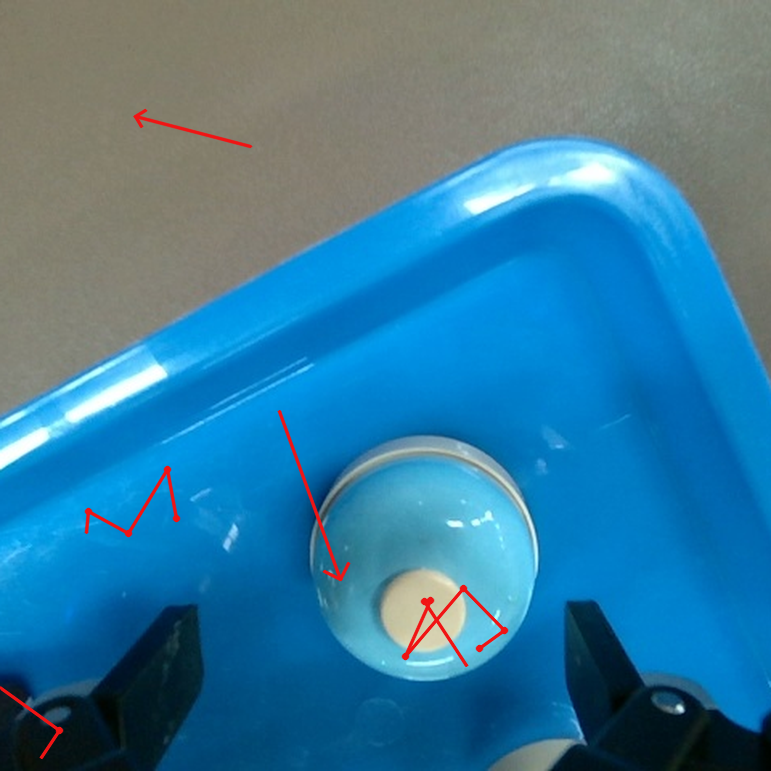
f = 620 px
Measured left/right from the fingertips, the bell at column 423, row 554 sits 0.4 inches right.
